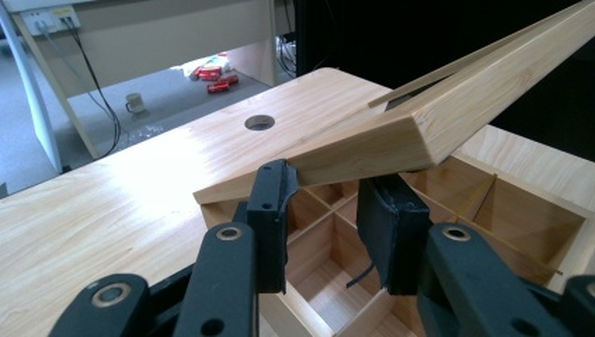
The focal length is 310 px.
Operator: Where along the depth axis is the lid at pixel <392, 141>, counting from the camera in inches? Leave out the unit.
Robot: 2.9
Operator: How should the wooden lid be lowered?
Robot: Lower it slowly and keep it aligned with the box so nothing gets pinched.
Operator: How much more distant from the viewpoint is the spot at pixel <41, 209> than the spot at pixel <416, 246> in inches? Leave out the unit.
Robot: 11.2
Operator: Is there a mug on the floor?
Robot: Yes, a mug is on the floor in the background.
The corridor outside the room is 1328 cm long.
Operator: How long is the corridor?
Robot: 1328 cm
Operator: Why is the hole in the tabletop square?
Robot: The hole in the tabletop is actually round, not square.
Operator: How far apart are the spot at pixel <41, 209> and the lid at pixel <392, 141> in real space, point to point in inches? Leave out the unit.
Robot: 17.2
Operator: Along the viewing direction, how far away is the spot at pixel <214, 79> in inches? Leave out the unit.
Robot: 88.2
